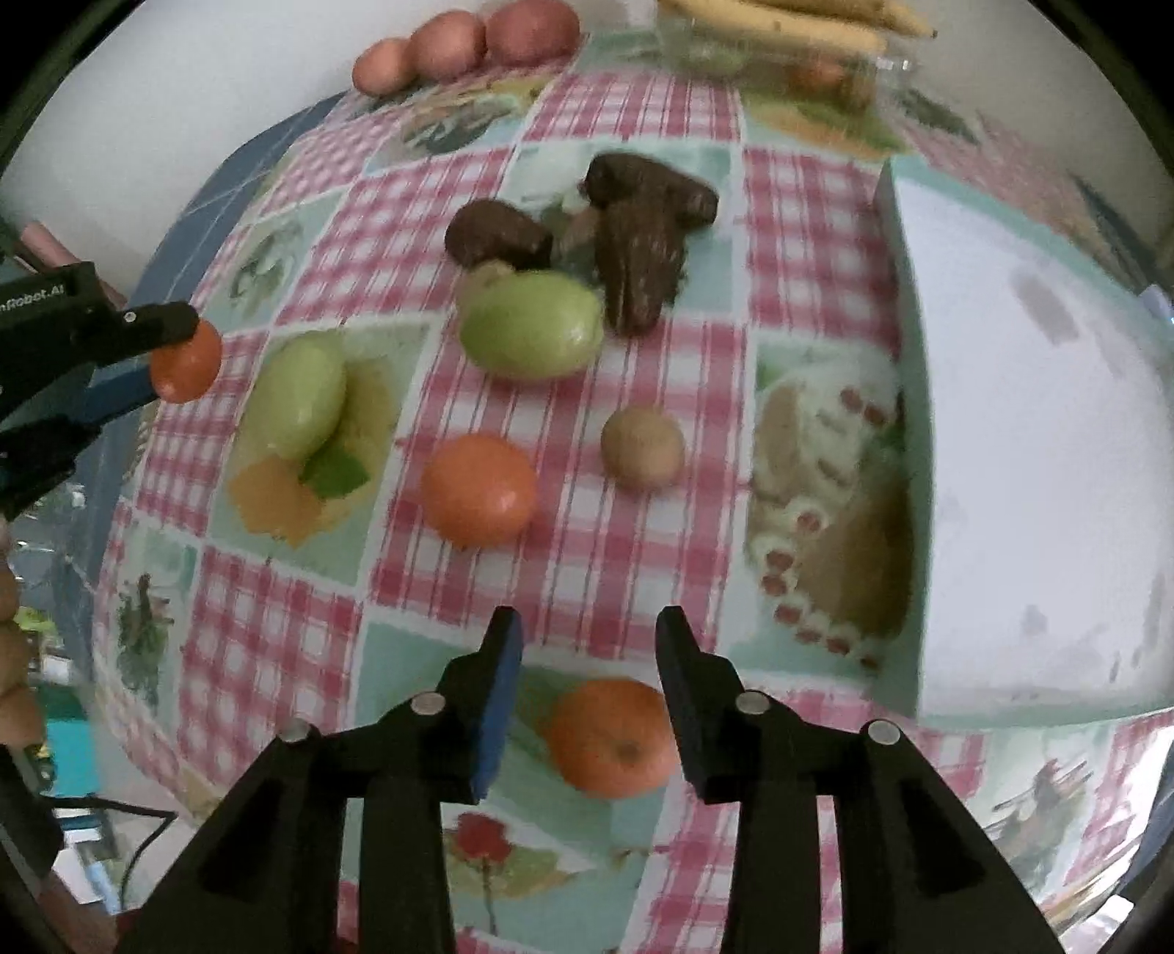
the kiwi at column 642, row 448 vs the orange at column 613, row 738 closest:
orange
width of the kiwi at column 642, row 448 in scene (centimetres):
2.4
